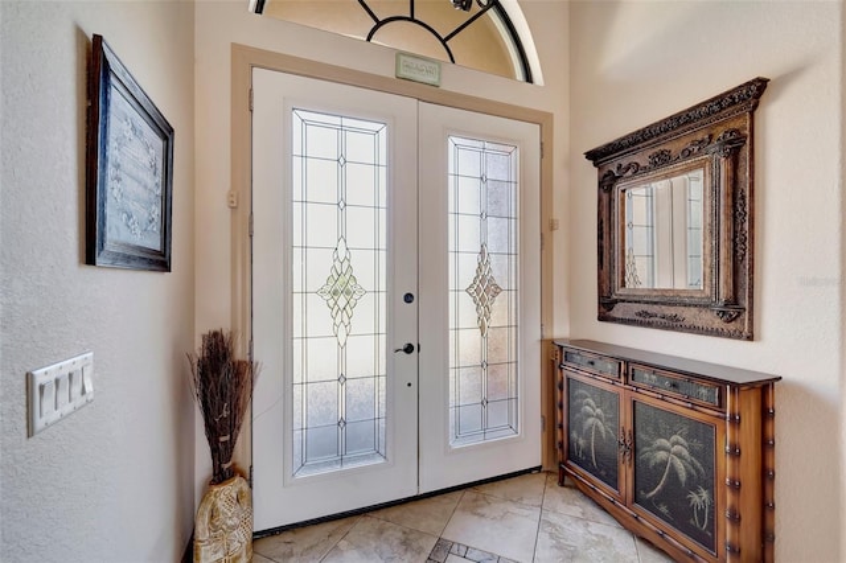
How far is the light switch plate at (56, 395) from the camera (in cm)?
86.2
